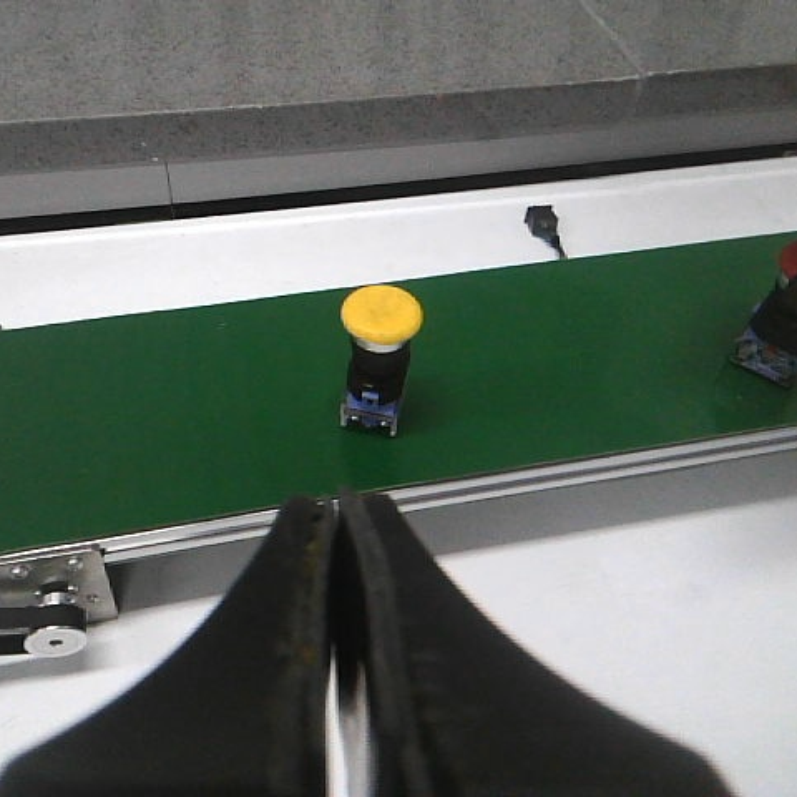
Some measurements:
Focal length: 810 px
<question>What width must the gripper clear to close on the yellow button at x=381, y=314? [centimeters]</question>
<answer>About 3.6 centimeters.</answer>
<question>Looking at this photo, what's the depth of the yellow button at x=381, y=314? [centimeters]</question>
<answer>About 35.6 centimeters.</answer>
